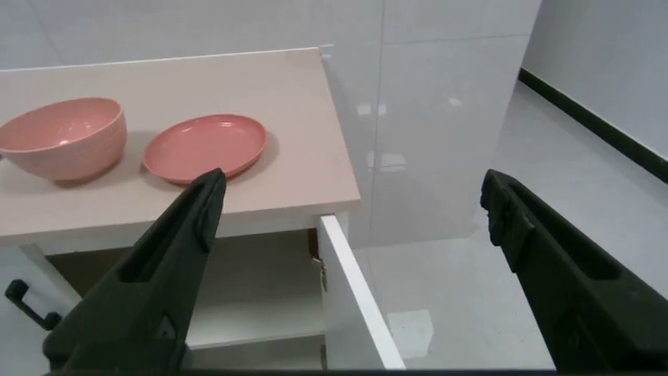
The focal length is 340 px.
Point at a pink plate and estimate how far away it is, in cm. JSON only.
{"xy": [212, 141], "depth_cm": 50.9}
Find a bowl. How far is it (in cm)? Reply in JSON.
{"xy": [58, 147], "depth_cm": 37.8}
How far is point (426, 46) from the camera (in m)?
0.872
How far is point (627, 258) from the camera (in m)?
1.194
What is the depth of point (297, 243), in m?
0.792
